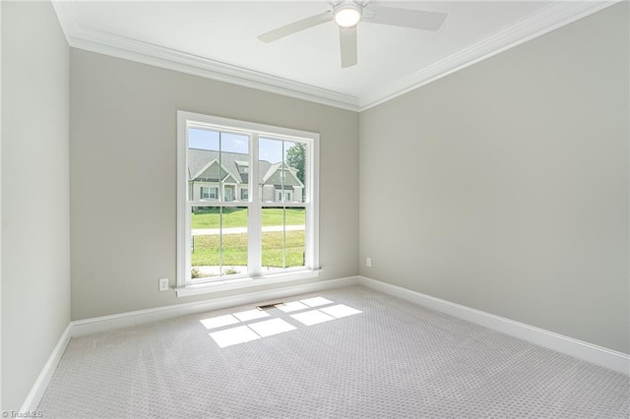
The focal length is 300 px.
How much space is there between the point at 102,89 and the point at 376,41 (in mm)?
2482

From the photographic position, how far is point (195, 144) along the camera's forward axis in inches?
126

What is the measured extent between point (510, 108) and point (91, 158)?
3.67 meters

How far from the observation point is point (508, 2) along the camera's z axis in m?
2.22

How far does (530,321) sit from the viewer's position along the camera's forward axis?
249 cm

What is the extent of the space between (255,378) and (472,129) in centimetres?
283

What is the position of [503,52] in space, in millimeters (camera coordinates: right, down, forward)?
(1661, -1384, 2645)

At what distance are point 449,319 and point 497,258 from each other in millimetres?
773

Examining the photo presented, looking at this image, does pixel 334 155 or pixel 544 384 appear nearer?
pixel 544 384

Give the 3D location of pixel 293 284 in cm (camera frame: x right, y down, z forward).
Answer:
(-27, 94, 376)

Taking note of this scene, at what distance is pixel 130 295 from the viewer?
2795mm

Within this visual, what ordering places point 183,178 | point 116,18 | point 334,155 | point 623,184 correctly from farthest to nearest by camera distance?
point 334,155 > point 183,178 > point 116,18 > point 623,184

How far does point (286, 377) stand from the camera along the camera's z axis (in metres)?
1.98

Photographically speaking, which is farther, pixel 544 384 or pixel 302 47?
pixel 302 47

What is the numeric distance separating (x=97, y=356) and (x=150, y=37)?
265cm

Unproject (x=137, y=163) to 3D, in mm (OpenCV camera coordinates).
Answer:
(-1665, -429, 2812)

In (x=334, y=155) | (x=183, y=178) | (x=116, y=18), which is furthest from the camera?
(x=334, y=155)

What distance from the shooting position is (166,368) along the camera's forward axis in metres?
2.06

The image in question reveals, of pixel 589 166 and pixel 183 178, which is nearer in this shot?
pixel 589 166

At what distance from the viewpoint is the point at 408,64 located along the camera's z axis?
3.17m

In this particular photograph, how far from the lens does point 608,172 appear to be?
2072 millimetres

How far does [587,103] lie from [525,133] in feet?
1.37

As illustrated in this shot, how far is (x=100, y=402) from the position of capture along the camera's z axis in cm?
171
